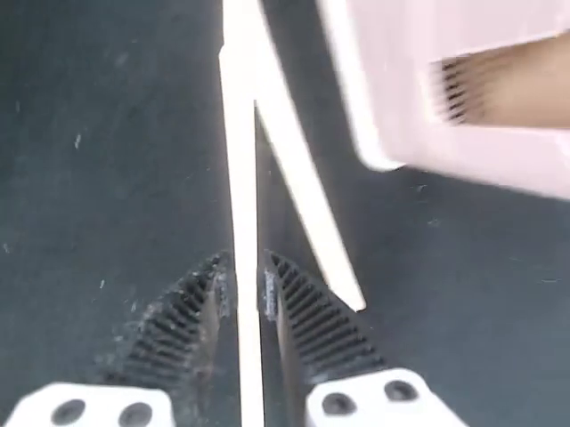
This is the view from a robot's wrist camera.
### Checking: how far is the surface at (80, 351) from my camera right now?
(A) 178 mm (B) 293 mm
A

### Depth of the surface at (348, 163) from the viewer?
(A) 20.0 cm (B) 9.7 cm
A

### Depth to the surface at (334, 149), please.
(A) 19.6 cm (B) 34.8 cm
A

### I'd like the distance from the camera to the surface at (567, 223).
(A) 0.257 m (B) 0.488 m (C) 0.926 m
A

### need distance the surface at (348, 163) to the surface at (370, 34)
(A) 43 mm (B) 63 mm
B

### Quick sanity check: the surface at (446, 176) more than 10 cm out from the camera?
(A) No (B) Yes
B

